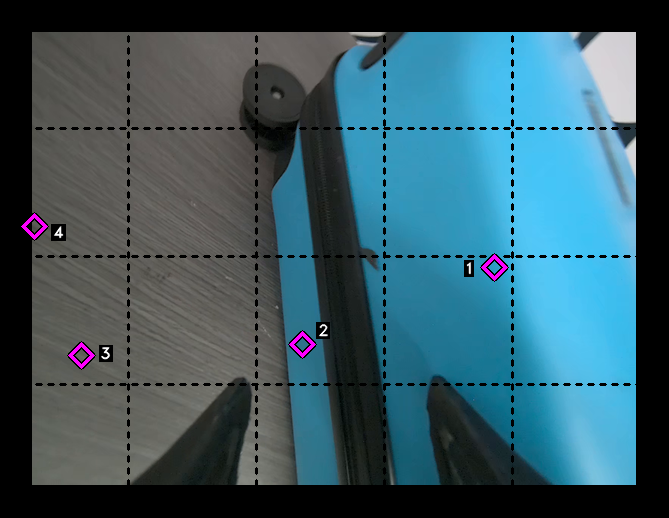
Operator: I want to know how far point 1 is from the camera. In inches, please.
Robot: 3 inches
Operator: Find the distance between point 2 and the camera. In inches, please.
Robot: 7 inches
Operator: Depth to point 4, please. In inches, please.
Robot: 6 inches
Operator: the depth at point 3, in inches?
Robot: 6 inches
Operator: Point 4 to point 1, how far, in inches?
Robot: 10 inches
